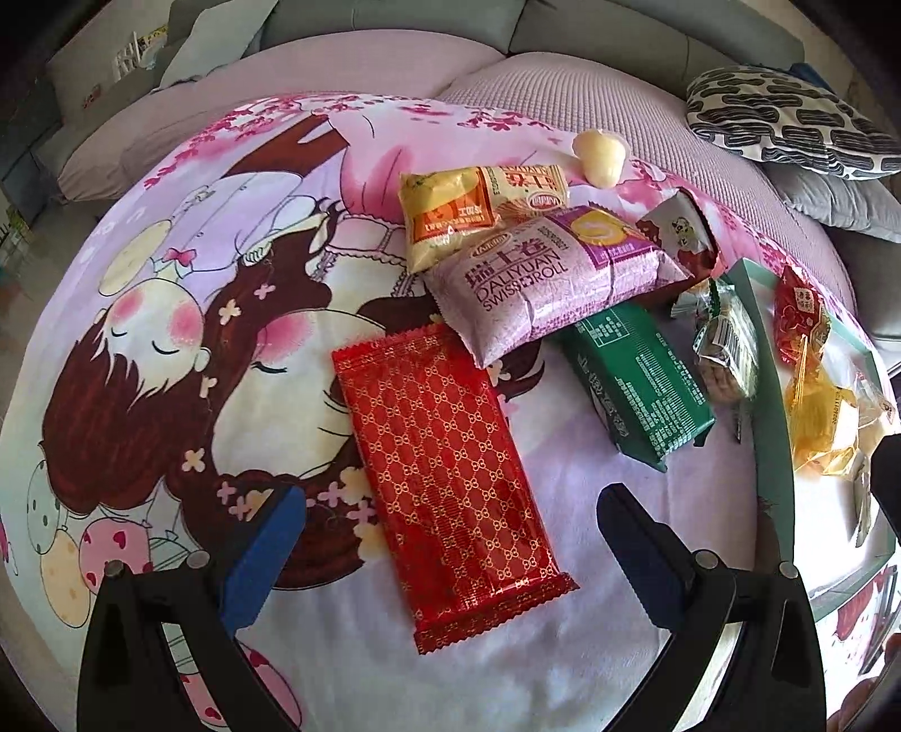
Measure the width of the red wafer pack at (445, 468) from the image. ~0.06 metres
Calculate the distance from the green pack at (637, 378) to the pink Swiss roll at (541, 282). ~0.05 metres
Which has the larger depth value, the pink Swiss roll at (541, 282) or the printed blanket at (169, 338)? the printed blanket
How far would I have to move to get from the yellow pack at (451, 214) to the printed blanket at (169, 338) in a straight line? ~0.16 metres
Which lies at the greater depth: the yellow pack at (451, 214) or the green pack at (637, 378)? the yellow pack
